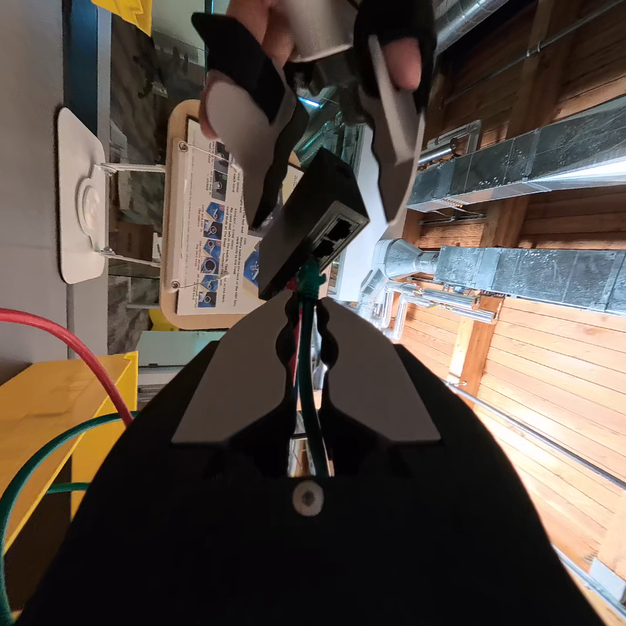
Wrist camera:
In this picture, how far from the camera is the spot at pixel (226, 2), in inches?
126 inches.
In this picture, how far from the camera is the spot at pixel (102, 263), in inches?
19 inches.
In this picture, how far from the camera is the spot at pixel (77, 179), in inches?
15 inches.
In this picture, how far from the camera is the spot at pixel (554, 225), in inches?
84 inches.
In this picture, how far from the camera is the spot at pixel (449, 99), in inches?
107 inches.
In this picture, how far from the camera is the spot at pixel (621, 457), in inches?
69 inches.
